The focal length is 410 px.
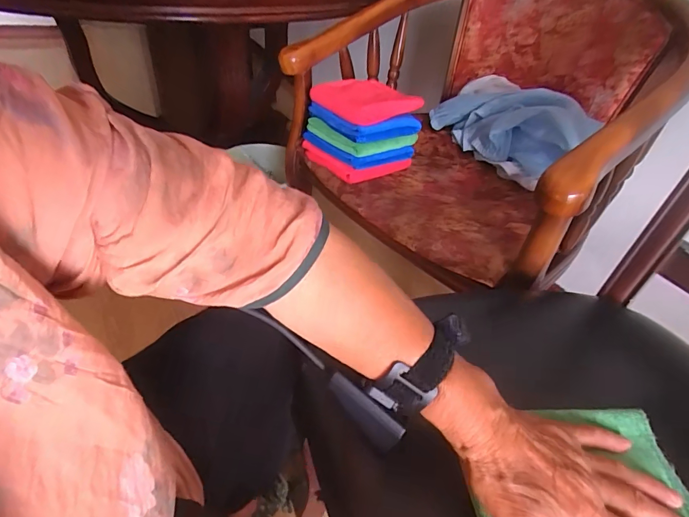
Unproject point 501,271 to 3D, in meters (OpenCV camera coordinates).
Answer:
(0.238, 0.018, 0.621)

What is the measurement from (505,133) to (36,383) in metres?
0.838

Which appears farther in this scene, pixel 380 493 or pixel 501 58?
pixel 501 58

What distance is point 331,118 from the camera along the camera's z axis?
80.0 cm

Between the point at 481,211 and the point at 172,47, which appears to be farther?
the point at 172,47

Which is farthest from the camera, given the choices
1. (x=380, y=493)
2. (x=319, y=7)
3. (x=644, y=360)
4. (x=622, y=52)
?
(x=319, y=7)

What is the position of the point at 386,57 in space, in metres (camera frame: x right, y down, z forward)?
(0.114, -0.548, 1.092)

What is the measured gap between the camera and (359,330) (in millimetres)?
278

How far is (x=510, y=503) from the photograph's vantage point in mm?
267

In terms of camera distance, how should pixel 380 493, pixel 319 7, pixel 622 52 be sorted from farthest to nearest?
pixel 319 7 > pixel 622 52 > pixel 380 493

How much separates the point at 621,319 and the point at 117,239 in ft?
1.873

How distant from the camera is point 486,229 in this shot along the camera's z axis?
694mm

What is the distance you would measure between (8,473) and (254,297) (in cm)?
14.9

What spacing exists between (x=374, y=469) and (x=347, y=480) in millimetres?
26

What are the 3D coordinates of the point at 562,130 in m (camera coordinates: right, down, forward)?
(0.401, -0.237, 0.745)

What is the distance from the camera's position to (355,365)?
0.298 meters

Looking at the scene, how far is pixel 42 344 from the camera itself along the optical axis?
184 mm

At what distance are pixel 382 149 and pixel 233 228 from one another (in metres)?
0.590

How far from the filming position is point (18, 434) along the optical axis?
180 mm

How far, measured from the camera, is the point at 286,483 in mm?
721

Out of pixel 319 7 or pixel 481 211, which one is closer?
pixel 481 211

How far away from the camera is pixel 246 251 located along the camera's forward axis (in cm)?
25.8

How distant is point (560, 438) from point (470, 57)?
905 millimetres
